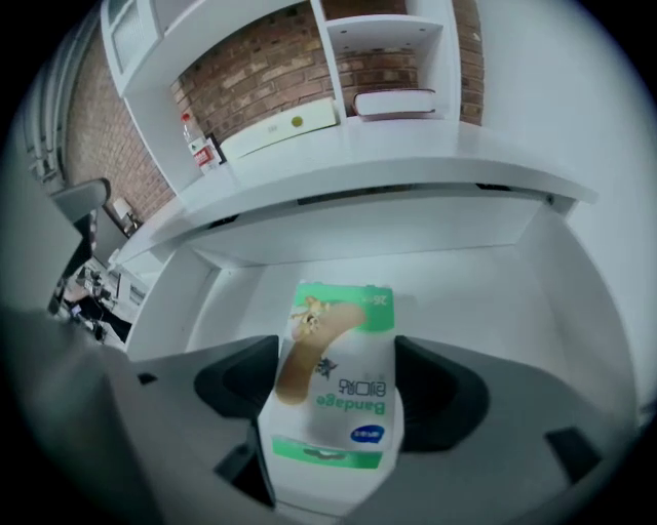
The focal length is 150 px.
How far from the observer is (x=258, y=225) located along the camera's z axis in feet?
0.554

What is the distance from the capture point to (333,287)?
103mm

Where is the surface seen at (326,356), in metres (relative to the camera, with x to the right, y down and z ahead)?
(-0.003, 0.054, 0.080)

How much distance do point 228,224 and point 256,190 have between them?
5.01 inches

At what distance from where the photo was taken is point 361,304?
97 millimetres

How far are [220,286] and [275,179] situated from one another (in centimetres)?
23.0

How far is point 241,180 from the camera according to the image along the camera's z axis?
11.7 centimetres

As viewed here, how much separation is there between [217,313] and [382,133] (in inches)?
12.61

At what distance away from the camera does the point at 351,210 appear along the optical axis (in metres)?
0.146

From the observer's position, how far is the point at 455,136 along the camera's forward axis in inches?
4.36

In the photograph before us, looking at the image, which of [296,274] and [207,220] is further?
[296,274]

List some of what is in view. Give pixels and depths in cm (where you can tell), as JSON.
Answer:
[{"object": "box", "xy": [334, 395], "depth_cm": 6.6}, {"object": "drawer floor", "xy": [494, 308]}]

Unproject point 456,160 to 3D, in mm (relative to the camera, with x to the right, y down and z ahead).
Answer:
(70, -57, 64)

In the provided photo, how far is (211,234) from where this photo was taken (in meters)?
0.184

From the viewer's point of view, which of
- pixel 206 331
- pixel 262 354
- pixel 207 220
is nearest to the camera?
pixel 262 354

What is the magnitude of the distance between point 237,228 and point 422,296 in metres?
0.229

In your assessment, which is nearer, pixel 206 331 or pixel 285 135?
pixel 206 331

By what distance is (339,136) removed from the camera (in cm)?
16.4
